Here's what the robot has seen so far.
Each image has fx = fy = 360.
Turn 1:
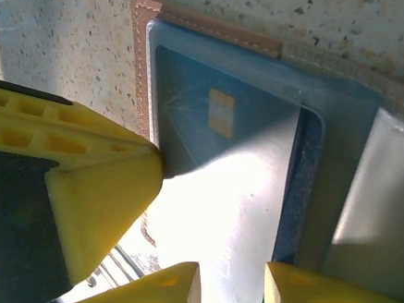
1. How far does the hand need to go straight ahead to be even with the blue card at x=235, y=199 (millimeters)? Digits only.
11
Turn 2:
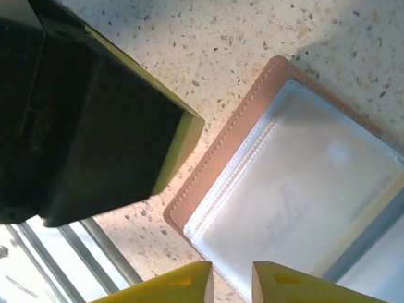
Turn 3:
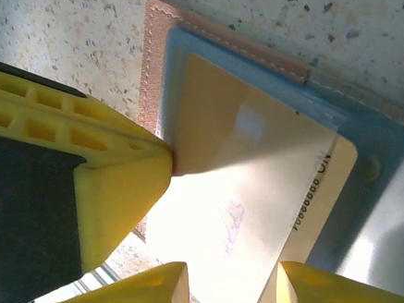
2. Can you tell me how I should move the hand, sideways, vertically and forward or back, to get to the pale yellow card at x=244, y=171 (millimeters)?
right: 3, then up: 22, then forward: 17
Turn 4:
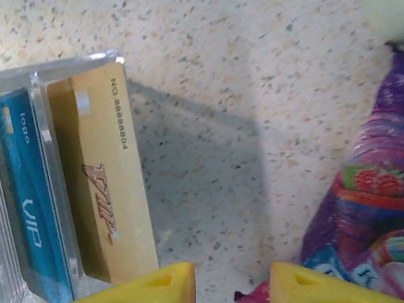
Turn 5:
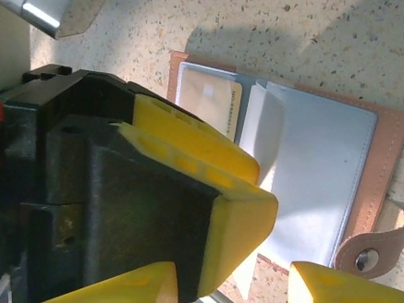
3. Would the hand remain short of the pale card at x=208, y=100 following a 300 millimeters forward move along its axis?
no
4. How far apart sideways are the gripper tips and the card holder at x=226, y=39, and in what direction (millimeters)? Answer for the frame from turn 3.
left: 2
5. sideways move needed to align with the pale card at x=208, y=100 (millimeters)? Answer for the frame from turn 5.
left: 13
